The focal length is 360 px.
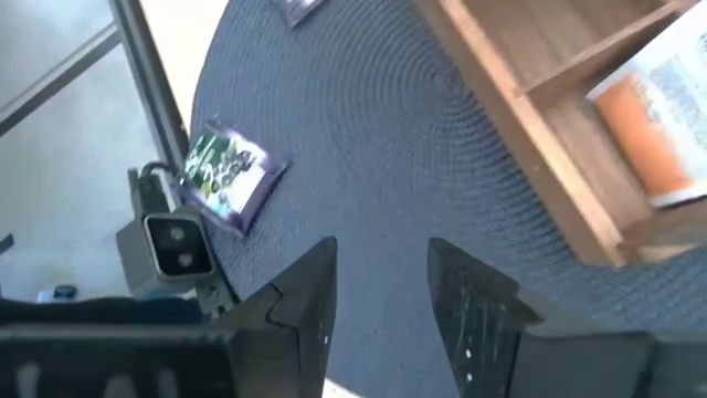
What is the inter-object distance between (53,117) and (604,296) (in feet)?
6.77

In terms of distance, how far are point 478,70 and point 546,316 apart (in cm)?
14.6

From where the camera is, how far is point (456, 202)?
209mm

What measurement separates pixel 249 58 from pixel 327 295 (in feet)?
0.78

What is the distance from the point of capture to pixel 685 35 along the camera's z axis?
0.448 ft

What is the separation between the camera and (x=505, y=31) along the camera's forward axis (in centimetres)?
20.5

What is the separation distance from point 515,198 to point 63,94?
6.581 ft

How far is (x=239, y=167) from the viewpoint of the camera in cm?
25.2

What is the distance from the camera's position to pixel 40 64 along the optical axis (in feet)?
5.43

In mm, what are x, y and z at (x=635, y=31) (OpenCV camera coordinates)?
(118, -70, 148)

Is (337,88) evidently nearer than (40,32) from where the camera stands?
Yes

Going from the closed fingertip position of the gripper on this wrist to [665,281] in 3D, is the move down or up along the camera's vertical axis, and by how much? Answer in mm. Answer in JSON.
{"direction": "down", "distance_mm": 21}

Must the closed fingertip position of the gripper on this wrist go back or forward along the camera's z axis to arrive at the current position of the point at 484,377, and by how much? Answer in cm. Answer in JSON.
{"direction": "back", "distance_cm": 3.8}

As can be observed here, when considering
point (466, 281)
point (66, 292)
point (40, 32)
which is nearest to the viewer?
point (466, 281)

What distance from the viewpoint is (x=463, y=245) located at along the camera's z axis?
0.673 feet

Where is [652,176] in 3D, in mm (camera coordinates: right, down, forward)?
(139, -11, 165)

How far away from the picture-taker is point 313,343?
0.228ft

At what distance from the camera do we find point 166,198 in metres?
0.25

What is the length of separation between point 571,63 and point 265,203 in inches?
7.59

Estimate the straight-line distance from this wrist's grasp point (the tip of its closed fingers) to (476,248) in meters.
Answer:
0.11

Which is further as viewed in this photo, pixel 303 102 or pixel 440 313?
pixel 303 102

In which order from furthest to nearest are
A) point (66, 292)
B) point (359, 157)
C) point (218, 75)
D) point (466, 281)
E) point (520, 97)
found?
point (66, 292) → point (218, 75) → point (359, 157) → point (520, 97) → point (466, 281)

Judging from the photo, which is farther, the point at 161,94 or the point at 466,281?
the point at 161,94

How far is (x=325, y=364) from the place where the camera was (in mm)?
85

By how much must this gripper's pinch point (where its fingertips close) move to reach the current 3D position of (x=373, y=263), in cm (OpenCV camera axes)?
(0.2, 2.1, 11.1)

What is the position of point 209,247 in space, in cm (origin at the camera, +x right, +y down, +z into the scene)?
(-10.0, 3.3, 24.7)

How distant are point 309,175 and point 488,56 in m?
0.13
